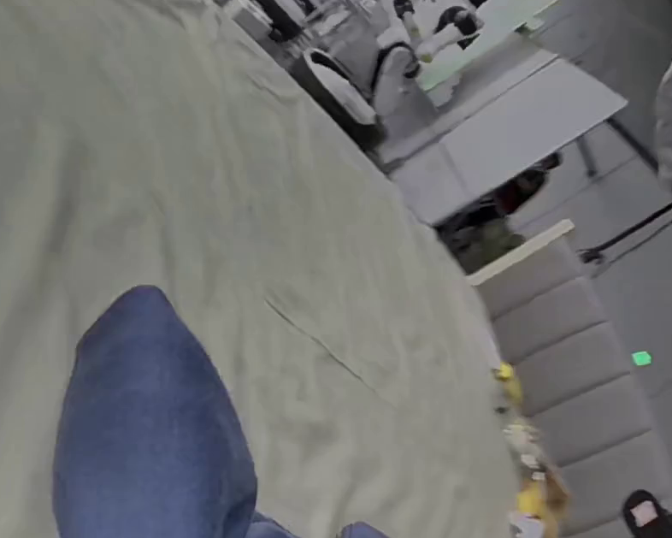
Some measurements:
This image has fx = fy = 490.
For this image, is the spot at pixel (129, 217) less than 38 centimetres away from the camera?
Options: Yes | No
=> Yes
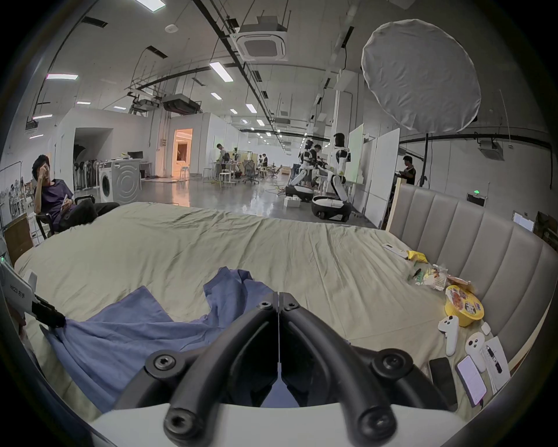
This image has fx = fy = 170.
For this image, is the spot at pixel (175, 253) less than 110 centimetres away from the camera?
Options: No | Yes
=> Yes
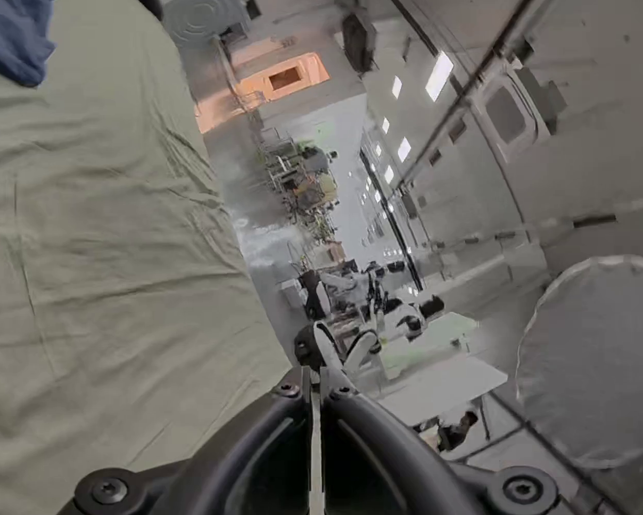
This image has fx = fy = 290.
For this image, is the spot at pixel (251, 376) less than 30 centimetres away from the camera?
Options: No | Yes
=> No
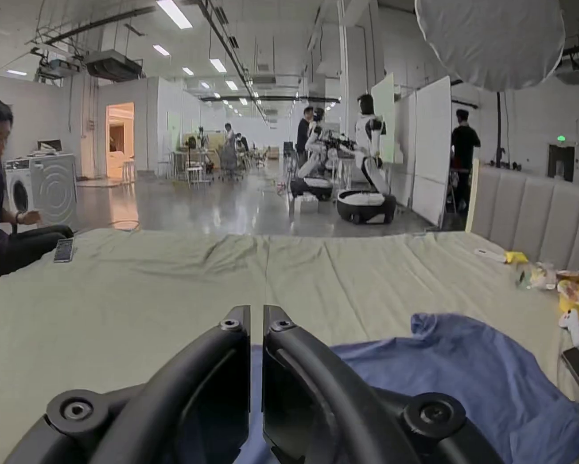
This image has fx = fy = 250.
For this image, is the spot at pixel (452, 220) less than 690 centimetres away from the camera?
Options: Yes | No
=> Yes
